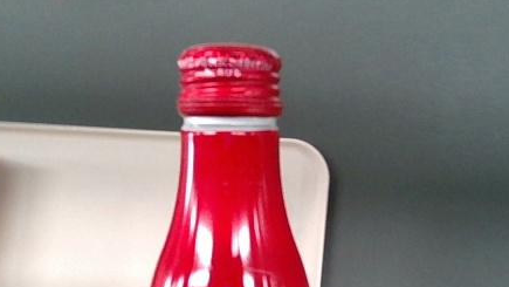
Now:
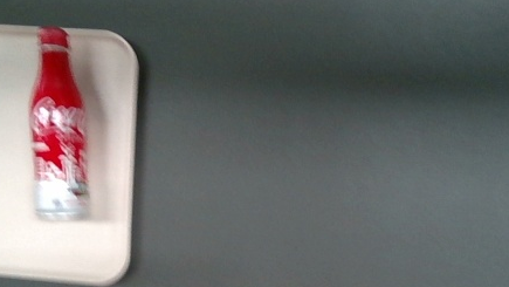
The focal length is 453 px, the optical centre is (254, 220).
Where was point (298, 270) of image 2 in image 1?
out of view
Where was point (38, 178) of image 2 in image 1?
out of view
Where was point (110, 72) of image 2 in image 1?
[289, 187]
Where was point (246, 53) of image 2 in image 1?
[461, 166]
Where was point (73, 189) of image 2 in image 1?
out of view
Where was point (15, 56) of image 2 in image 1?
[174, 167]
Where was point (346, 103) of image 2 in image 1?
out of view
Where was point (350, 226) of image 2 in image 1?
out of view
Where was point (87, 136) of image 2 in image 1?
hidden
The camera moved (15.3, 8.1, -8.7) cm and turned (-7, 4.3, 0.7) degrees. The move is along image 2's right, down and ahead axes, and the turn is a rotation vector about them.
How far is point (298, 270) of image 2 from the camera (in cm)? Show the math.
Match in image 1: out of view, so can't triangulate
Depth ≈ 48.9 cm
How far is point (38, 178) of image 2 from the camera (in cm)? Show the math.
Match in image 1: out of view, so can't triangulate
Depth ≈ 45.4 cm
